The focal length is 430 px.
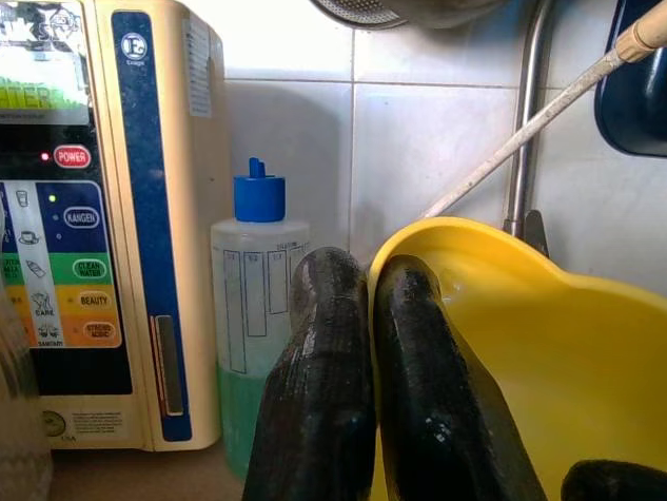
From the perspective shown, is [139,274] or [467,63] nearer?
[139,274]

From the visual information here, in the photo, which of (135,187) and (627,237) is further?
(627,237)

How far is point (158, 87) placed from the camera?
0.713ft

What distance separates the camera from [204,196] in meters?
0.25

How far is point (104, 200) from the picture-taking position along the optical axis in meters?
0.23

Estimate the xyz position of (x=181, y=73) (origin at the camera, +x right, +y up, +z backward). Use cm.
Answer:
(-7.9, 9.2, -22.0)

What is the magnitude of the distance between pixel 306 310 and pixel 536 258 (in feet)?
0.21

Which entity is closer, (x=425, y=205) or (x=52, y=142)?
(x=52, y=142)

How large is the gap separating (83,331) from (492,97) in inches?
15.76

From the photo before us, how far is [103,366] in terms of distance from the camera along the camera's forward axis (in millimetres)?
254

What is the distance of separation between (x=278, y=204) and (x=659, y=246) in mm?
452

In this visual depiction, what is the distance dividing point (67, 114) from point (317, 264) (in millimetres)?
194

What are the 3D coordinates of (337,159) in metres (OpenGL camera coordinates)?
(0.004, 0.089, -0.417)

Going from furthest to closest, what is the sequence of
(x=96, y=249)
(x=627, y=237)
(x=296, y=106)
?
1. (x=627, y=237)
2. (x=296, y=106)
3. (x=96, y=249)

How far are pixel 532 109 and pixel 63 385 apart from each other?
43.2 cm

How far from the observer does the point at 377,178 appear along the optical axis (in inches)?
16.70

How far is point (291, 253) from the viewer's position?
0.809ft

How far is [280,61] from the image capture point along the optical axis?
39.6 cm

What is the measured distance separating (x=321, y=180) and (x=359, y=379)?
369 mm

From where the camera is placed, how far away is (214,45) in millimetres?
274

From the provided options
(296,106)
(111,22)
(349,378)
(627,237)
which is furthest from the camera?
(627,237)

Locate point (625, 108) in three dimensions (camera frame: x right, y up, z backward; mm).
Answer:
(281, 137, -404)

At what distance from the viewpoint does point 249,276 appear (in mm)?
240
